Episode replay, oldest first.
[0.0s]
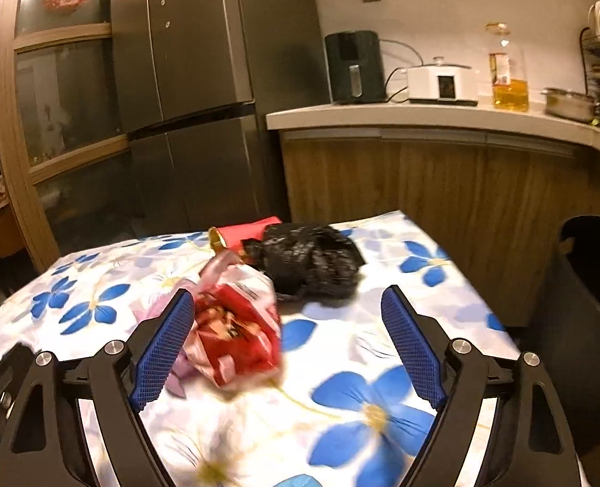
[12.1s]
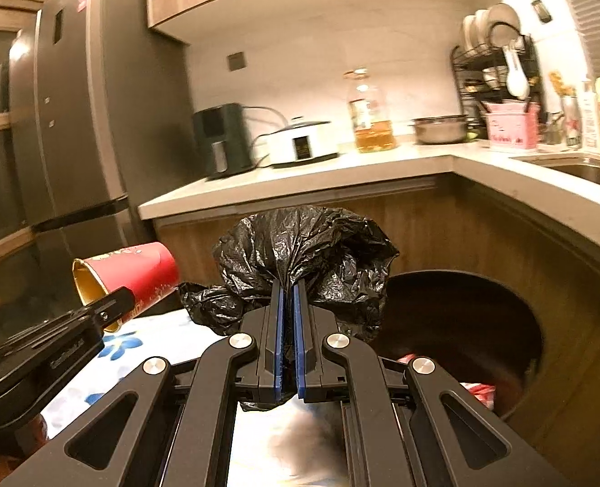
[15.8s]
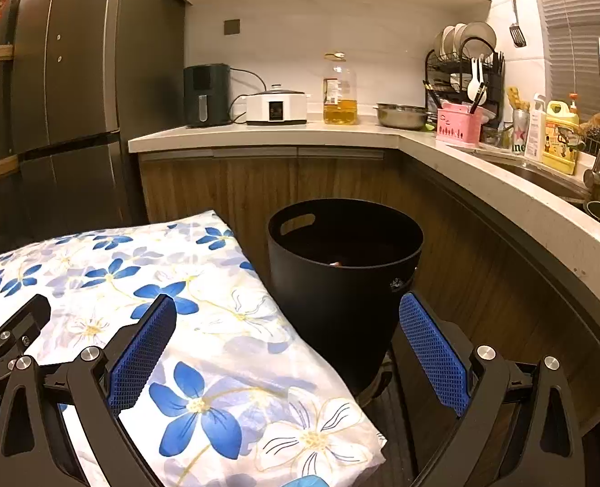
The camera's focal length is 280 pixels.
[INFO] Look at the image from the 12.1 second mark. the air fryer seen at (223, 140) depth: 102.5 cm
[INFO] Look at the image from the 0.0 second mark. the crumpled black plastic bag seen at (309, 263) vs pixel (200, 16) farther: pixel (200, 16)
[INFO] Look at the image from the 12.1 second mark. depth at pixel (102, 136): 63.9 cm
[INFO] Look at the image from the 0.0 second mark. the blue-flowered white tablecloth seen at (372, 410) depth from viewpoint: 15.6 cm
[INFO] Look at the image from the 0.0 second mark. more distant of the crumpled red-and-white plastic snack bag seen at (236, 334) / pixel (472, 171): pixel (472, 171)
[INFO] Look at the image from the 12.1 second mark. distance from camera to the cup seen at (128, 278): 18.4 cm
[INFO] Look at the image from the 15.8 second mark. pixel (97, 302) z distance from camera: 30.2 cm
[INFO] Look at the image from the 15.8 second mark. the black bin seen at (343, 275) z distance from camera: 29.3 cm
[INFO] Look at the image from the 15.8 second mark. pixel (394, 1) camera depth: 97.9 cm
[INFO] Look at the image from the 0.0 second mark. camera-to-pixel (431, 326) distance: 8.5 cm
